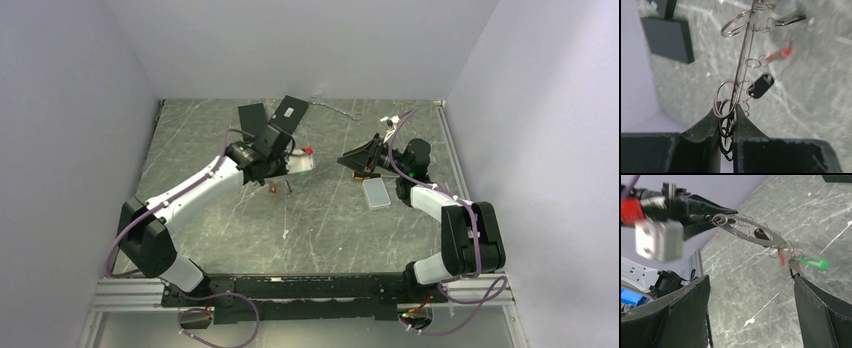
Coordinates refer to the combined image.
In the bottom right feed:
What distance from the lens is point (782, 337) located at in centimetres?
34.3

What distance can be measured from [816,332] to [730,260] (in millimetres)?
545

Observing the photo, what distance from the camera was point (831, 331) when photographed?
6.9cm

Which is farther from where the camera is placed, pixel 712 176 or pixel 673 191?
pixel 712 176

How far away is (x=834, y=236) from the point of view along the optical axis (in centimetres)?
36.2

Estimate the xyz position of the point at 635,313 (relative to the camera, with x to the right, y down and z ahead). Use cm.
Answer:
(-4.1, 2.1, 8.4)

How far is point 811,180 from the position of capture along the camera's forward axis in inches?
20.21

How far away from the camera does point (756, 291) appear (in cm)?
45.8

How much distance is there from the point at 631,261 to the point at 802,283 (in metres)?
0.54

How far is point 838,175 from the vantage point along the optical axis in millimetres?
406

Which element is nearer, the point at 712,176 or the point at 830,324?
the point at 830,324

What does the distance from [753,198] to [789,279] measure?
17.58 inches

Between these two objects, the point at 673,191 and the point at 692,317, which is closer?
the point at 692,317

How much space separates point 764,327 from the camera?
0.39 m

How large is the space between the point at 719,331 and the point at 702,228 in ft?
0.97

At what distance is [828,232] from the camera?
0.38m

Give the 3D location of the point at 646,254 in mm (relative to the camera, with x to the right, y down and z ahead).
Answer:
(-92, -7, 210)
